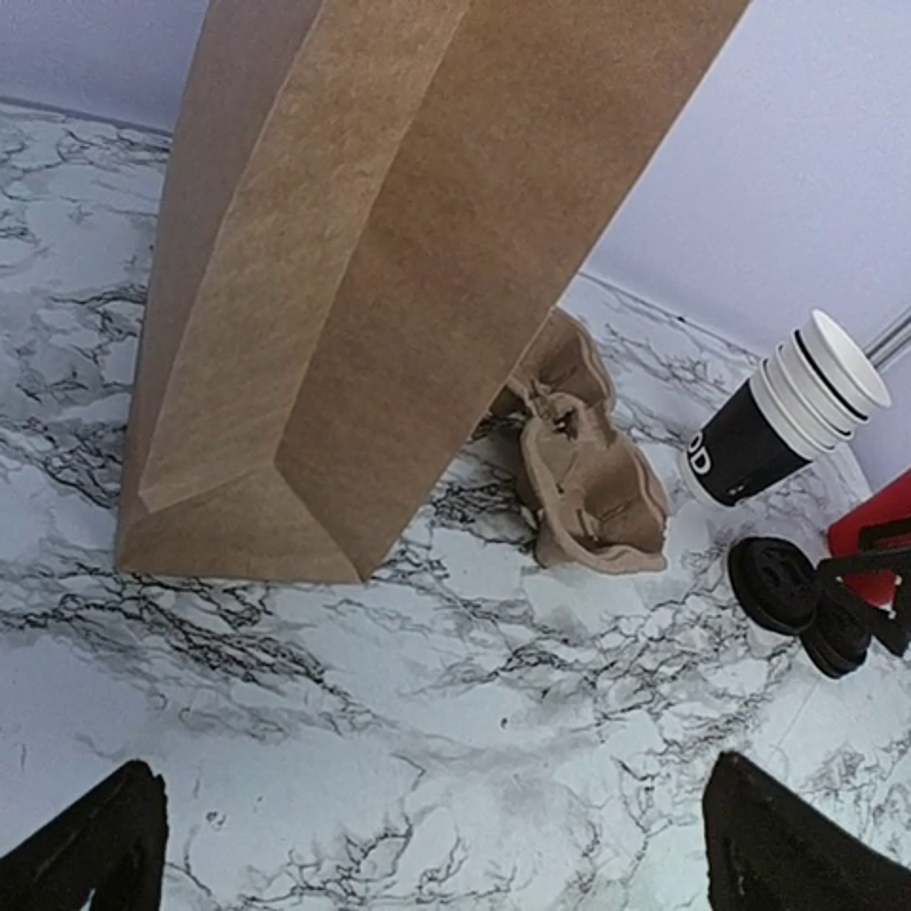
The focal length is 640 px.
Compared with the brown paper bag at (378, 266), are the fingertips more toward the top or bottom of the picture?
bottom
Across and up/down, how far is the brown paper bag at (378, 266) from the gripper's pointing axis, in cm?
1.6 to the left and 6.5 up
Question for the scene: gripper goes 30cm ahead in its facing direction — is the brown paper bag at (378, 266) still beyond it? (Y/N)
N
